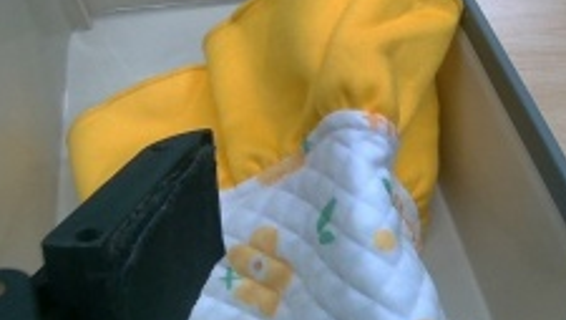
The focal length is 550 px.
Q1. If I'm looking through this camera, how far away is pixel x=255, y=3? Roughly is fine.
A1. 0.23 metres

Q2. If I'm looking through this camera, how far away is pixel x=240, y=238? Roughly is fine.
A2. 0.20 metres

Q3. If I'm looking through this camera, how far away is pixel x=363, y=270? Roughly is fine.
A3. 0.16 metres

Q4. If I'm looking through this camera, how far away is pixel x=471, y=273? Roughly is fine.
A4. 0.24 metres

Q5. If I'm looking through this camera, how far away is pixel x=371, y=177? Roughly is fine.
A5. 0.17 metres

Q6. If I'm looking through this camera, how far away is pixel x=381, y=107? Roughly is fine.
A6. 0.17 metres

